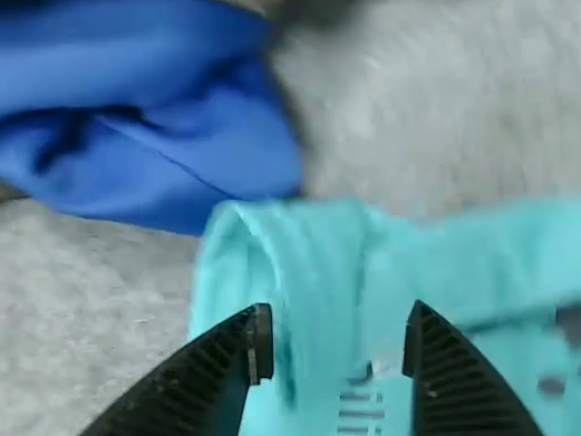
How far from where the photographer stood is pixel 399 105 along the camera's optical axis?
205mm

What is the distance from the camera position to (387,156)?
0.202 m

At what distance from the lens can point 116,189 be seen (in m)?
0.155

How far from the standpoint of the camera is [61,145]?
155mm

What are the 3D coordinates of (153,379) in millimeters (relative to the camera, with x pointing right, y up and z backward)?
(-27, -31, -98)

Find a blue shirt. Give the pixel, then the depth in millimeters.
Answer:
(113, 91), 153 millimeters

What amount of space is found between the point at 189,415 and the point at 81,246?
110 mm

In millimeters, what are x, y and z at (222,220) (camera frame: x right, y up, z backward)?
(-23, -1, -171)

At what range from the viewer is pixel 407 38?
208 mm

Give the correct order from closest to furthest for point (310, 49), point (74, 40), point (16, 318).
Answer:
point (74, 40)
point (16, 318)
point (310, 49)

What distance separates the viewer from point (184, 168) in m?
0.157

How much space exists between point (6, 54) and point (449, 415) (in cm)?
14.2

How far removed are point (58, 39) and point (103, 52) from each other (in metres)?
0.012

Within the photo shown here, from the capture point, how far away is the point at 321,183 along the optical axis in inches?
7.75

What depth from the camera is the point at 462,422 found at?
8.5cm

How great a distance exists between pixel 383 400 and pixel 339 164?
0.302ft

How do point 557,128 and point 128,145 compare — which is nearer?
point 128,145

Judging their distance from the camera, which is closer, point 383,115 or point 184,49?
point 184,49
